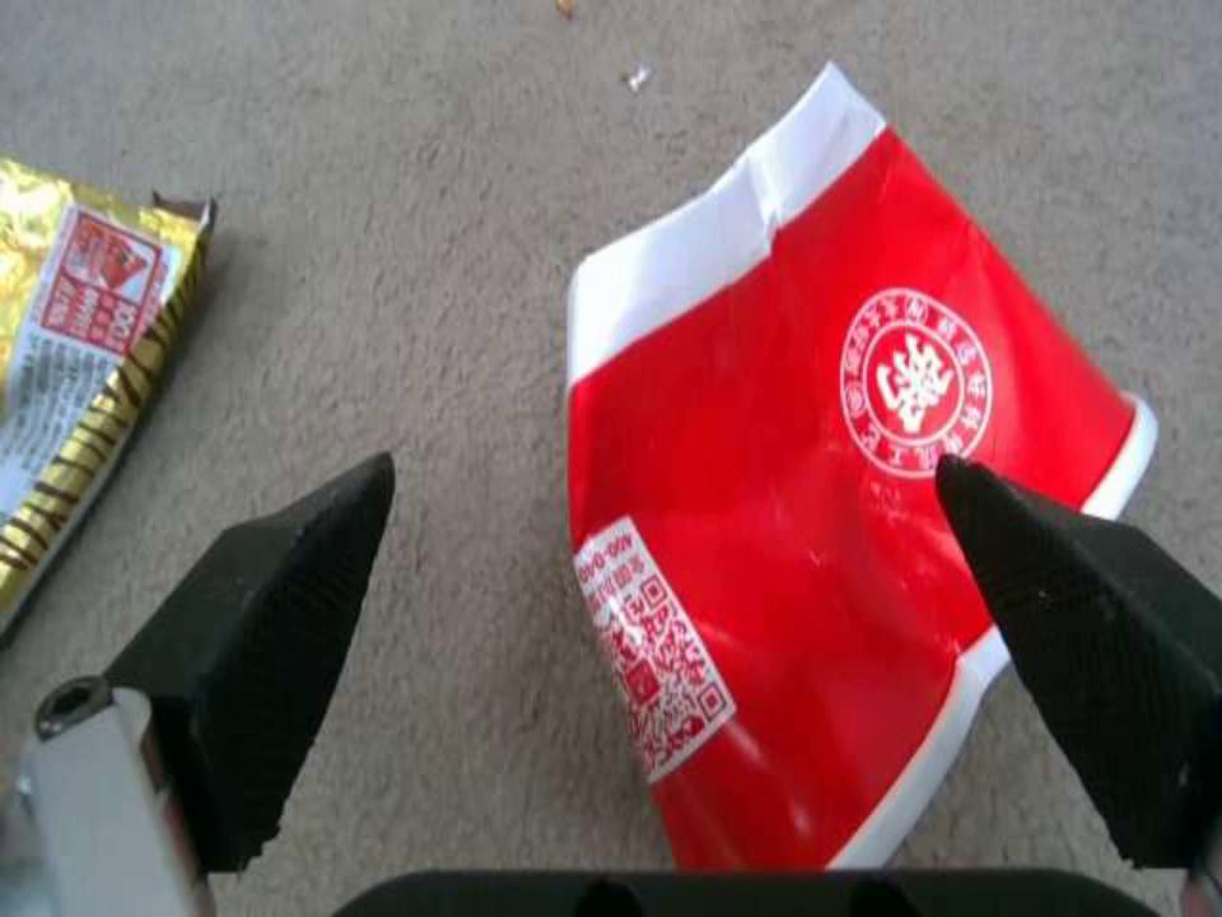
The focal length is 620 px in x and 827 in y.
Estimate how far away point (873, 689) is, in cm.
13.4
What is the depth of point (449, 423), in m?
0.198
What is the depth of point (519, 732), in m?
0.166
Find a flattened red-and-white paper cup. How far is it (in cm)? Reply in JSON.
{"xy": [815, 473], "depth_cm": 15.2}
